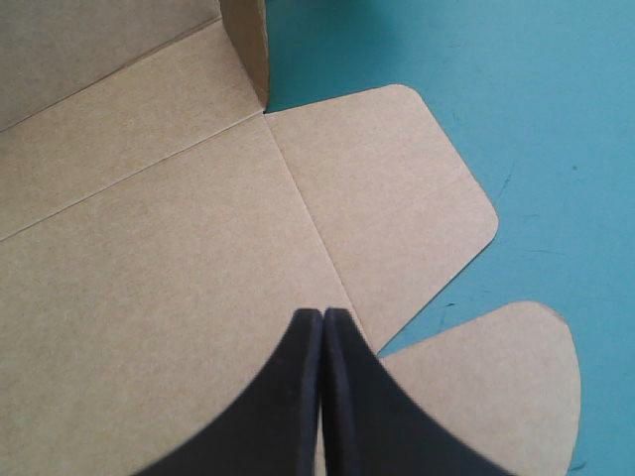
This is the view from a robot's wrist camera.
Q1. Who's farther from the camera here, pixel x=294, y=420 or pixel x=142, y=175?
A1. pixel x=142, y=175

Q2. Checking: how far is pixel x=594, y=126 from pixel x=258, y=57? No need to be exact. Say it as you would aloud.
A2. twenty-one centimetres

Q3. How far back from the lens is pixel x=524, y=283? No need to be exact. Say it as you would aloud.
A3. twenty-six centimetres

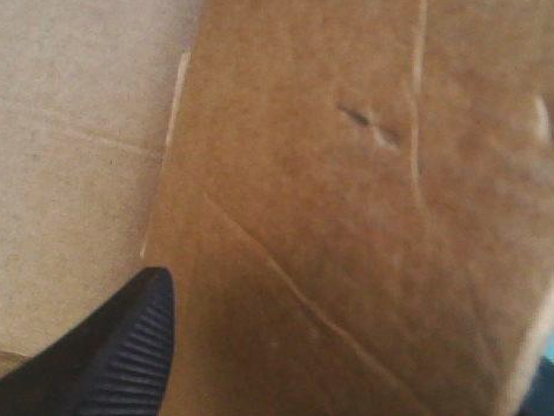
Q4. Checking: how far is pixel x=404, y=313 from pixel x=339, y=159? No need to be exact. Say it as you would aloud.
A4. three centimetres

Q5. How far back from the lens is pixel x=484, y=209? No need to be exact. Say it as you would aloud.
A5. eight centimetres

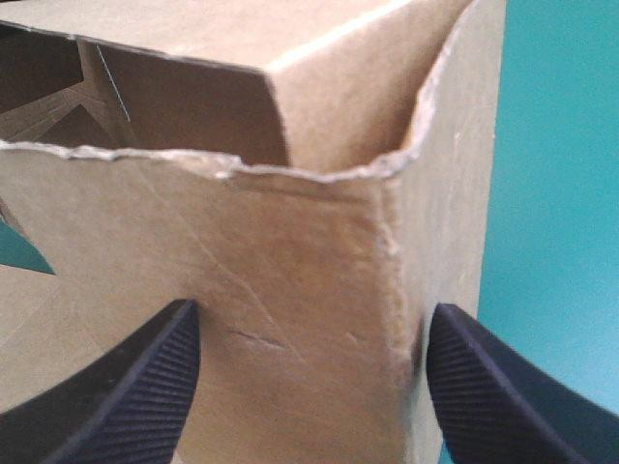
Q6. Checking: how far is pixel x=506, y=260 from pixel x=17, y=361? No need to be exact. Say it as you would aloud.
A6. thirty-two centimetres

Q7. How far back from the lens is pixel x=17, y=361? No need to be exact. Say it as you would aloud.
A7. thirty-two centimetres

